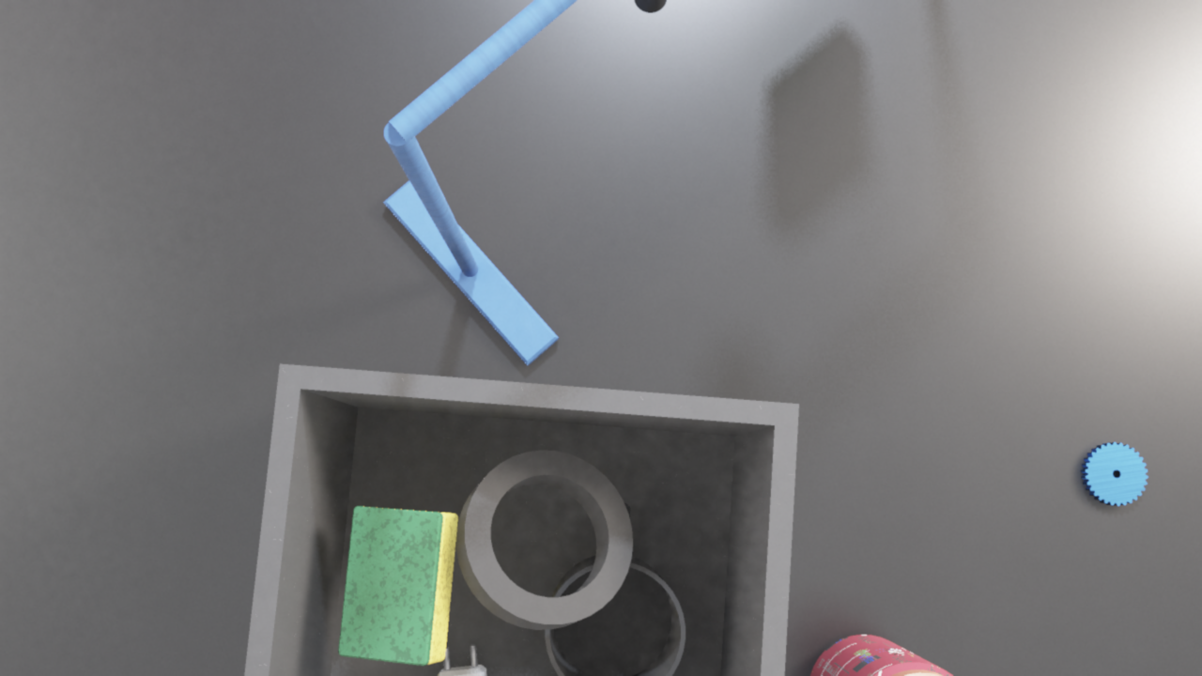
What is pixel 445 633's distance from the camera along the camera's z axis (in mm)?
676

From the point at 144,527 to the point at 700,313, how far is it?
1.405 ft

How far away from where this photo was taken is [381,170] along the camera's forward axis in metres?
0.83

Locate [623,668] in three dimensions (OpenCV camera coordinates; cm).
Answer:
(1.5, 23.2, 78.0)

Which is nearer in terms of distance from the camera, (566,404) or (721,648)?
(566,404)

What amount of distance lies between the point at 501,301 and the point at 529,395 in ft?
0.59

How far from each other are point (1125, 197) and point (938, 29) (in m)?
0.19

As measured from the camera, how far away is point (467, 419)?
804 millimetres

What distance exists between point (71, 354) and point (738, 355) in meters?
0.48

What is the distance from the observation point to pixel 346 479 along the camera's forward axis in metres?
0.78

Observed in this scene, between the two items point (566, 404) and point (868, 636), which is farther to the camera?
point (868, 636)

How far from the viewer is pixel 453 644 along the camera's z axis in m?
0.78

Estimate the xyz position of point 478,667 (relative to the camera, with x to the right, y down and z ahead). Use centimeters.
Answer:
(-8.5, 22.8, 77.0)

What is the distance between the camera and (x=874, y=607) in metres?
0.80

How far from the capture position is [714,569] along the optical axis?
79.3 cm

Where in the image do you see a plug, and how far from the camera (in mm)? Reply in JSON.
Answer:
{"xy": [463, 670], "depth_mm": 764}

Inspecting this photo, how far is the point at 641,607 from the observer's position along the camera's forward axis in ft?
2.58
